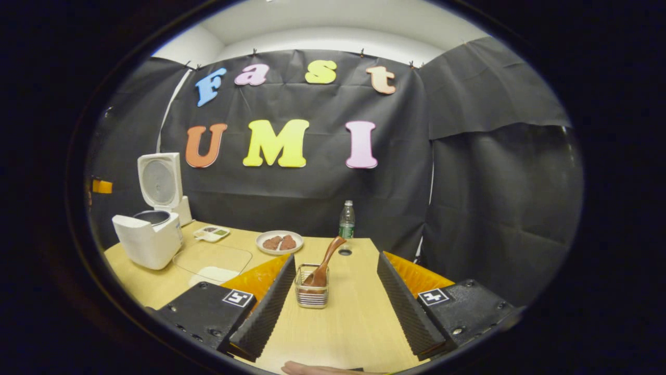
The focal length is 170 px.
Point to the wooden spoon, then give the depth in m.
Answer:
(323, 266), 0.351 m

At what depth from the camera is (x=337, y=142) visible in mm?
868

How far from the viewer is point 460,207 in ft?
2.112

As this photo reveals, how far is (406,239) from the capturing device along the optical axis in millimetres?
908

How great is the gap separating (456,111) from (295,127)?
2.999 ft

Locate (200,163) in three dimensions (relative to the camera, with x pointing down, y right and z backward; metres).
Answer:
(-0.187, -0.817, -0.762)

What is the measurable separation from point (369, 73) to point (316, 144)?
0.705m

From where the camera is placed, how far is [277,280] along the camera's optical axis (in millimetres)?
97

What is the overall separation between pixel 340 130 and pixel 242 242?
0.807 metres

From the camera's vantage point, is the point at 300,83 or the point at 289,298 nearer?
the point at 289,298

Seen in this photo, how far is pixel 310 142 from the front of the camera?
0.866m

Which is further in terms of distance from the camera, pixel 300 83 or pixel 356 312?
pixel 300 83

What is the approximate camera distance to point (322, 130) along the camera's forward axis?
86.6 centimetres

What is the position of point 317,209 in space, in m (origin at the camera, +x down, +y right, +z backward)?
(0.114, -0.086, -0.882)

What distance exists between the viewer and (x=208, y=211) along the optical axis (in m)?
0.805

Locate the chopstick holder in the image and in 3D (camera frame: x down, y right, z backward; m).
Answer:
[311,292], at (0.250, -0.048, -0.294)

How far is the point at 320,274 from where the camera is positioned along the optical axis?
333 mm

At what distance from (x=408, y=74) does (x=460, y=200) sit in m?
1.034

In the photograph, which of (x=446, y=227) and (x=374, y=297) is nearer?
(x=374, y=297)
